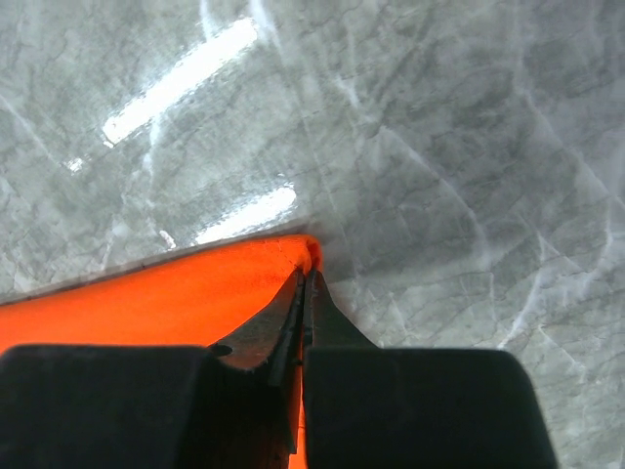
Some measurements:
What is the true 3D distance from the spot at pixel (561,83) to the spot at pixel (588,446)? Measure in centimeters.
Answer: It comes to 18.1 cm.
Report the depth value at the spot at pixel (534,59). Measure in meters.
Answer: About 0.102 m from the camera.
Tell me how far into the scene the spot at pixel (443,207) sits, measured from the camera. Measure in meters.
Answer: I'd say 0.129 m.
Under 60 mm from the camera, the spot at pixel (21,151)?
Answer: No
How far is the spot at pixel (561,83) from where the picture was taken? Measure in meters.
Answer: Depth: 0.104 m.
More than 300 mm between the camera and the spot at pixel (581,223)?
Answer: No
